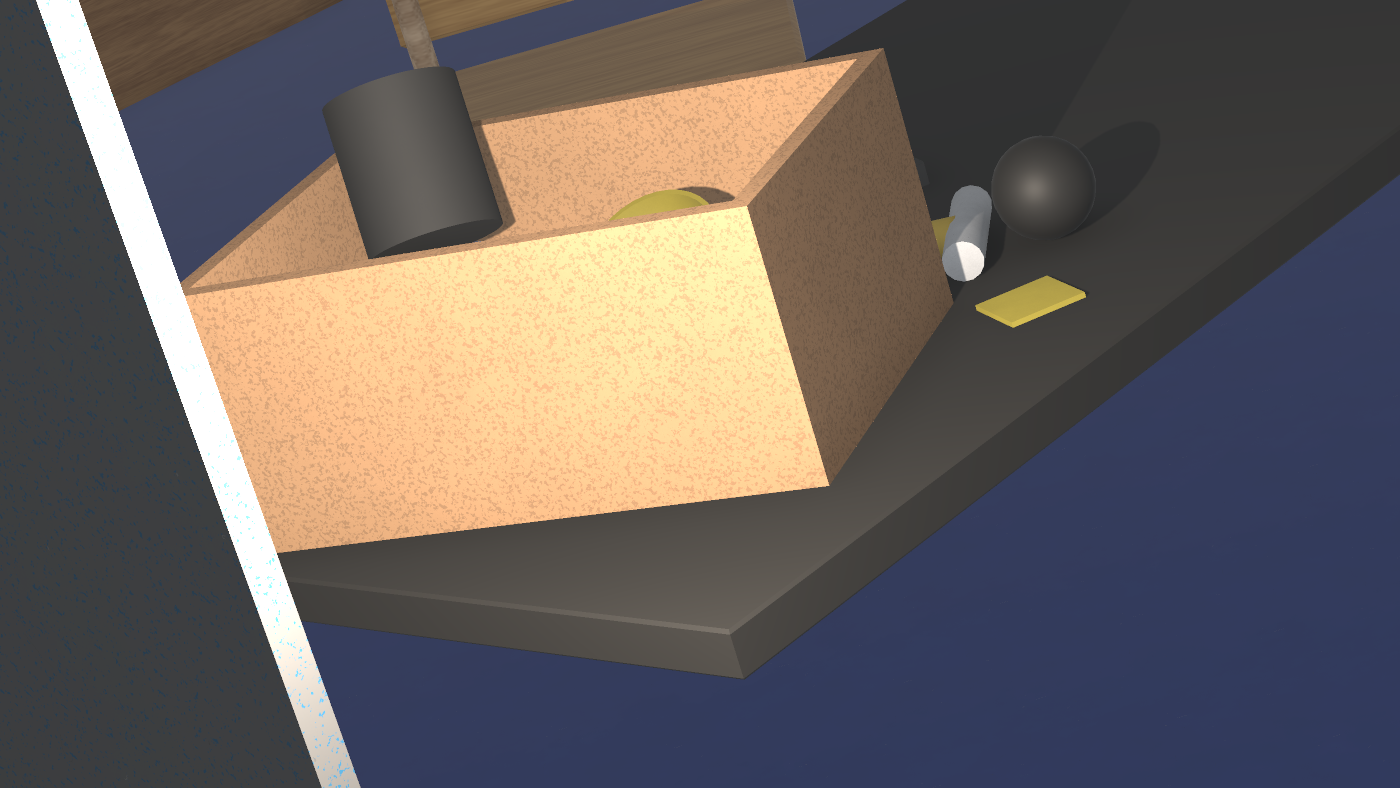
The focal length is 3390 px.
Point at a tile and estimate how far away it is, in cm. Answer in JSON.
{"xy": [1030, 301], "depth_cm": 207.0}
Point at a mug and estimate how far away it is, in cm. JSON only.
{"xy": [412, 163], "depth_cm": 205.0}
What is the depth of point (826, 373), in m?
1.91
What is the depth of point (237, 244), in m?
2.06
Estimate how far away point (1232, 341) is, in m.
3.64
